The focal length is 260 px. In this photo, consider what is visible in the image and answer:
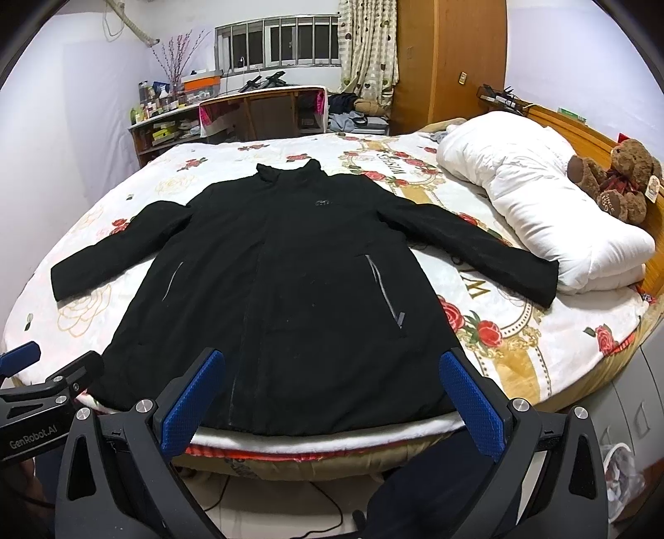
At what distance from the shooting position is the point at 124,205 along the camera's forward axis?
0.66 metres

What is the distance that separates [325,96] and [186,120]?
1.21 metres

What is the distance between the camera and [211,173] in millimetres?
876

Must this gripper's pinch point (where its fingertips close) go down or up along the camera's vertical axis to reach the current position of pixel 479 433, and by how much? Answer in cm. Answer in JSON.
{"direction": "down", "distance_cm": 2.0}

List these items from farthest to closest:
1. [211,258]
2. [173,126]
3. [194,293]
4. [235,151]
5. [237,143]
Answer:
1. [173,126]
2. [237,143]
3. [235,151]
4. [211,258]
5. [194,293]

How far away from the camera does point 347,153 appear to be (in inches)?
40.81

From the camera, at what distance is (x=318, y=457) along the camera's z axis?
0.24 m

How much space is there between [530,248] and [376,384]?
0.54 metres

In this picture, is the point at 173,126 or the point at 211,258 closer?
the point at 211,258

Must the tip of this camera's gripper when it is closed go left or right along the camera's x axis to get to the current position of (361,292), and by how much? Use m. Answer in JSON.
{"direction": "right", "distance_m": 0.046}

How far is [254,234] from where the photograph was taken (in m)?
0.49

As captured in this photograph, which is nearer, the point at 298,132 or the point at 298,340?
the point at 298,340

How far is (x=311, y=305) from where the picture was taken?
14.28 inches

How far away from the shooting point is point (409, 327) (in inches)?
12.99

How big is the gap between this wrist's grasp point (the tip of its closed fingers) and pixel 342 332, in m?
0.20

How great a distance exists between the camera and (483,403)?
70 mm

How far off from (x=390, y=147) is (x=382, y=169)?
1.244 ft

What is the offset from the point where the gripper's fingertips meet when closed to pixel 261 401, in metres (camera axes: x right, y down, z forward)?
(-0.080, 0.104, 0.133)

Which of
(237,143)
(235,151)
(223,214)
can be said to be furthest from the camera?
(237,143)

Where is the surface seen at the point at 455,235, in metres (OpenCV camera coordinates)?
(0.263, -0.090, 0.486)

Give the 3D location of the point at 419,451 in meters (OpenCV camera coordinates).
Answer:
(0.113, 0.218, 0.255)

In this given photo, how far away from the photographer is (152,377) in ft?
0.87

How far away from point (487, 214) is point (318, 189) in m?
0.52

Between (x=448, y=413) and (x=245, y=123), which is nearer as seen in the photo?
(x=448, y=413)

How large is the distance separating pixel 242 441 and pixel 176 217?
507mm

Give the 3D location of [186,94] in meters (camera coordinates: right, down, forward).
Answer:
(-1.204, -1.550, 1.474)

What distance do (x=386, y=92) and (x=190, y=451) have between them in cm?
238.0
